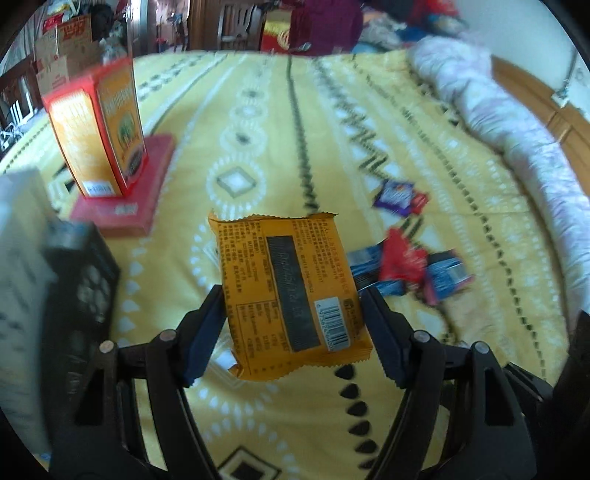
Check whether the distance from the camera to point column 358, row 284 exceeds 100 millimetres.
Yep.

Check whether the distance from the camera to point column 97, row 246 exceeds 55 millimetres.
Yep.

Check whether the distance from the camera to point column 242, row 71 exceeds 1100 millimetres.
Nope.

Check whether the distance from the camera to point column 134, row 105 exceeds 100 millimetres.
Yep.

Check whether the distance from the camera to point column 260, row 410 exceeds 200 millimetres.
Nope.

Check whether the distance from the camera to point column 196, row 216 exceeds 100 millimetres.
Yep.

